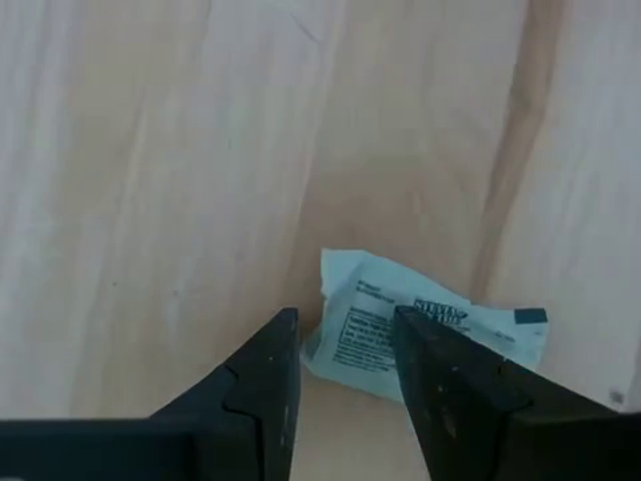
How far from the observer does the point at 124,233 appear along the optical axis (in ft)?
0.365

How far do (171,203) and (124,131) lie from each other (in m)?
0.023

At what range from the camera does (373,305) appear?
0.111 m

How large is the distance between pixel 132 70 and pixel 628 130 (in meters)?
0.135

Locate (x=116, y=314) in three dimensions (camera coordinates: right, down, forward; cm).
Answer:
(-5.3, 1.9, 11.0)

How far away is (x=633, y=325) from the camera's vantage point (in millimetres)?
119

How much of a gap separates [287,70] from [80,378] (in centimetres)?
9.8

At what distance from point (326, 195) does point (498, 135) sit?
4.9cm

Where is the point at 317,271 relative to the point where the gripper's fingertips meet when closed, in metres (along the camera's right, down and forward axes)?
(-0.006, -0.012, 0.004)

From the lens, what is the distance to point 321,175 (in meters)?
0.115

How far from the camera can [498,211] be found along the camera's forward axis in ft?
0.386

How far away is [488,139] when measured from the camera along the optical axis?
0.118 meters

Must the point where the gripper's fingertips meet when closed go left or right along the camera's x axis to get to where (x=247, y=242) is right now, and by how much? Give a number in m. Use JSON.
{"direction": "left", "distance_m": 0.025}

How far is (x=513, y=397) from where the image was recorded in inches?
2.48

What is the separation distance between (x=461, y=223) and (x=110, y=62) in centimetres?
10.3

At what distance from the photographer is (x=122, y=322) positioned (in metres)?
0.110

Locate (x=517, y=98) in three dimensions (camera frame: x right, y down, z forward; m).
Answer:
(0.053, -0.038, 0.119)

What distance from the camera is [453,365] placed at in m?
0.074

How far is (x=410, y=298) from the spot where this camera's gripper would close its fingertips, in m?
0.018

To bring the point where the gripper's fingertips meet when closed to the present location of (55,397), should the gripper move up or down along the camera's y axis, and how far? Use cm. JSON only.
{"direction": "down", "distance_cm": 2.1}

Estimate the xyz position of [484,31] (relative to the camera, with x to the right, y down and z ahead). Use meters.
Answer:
(0.044, -0.057, 0.119)

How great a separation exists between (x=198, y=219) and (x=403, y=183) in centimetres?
5.5
